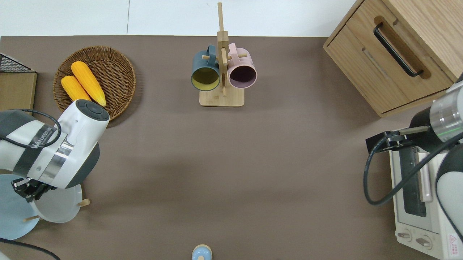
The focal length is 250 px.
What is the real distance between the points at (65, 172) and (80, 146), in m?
0.05
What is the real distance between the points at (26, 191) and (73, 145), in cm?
27.5
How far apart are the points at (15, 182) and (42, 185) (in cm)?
5.1
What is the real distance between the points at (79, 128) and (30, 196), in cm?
31.9
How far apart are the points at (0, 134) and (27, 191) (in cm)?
29.3
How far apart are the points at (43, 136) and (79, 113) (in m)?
0.07
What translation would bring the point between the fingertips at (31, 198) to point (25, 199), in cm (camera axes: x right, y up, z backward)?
0.4, 0.4, 2.3
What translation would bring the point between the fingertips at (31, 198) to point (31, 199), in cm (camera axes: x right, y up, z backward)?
1.6, 0.3, 1.9
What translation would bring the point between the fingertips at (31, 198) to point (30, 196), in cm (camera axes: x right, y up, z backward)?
1.8, 1.3, 2.6
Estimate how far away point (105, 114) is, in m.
0.53
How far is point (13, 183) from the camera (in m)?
0.57
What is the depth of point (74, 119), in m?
0.48
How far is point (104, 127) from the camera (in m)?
0.53
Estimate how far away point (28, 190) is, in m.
0.62
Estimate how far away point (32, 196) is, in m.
0.63
